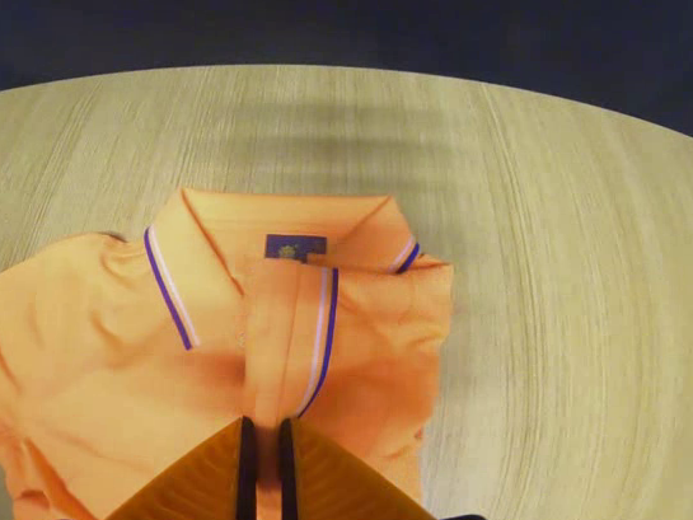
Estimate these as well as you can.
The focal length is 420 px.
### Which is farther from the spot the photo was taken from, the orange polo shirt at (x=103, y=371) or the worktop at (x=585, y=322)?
Looks like the worktop.

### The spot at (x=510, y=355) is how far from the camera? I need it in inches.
Estimated at 9.5 in.

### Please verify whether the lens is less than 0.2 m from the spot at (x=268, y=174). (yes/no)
No.

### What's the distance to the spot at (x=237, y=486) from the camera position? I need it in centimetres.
It's roughly 9.5 cm from the lens.

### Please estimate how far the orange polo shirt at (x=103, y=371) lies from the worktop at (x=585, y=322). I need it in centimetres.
Roughly 32.1 cm in a straight line.

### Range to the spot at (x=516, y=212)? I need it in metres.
0.285 m from the camera.

